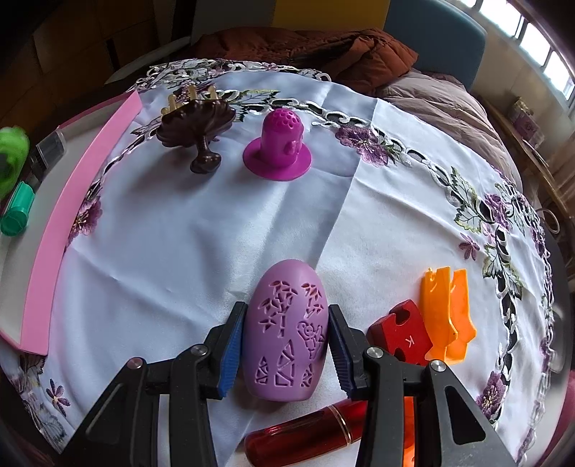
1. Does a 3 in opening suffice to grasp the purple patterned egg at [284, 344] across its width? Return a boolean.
True
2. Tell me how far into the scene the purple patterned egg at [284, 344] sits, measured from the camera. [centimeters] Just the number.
9.3
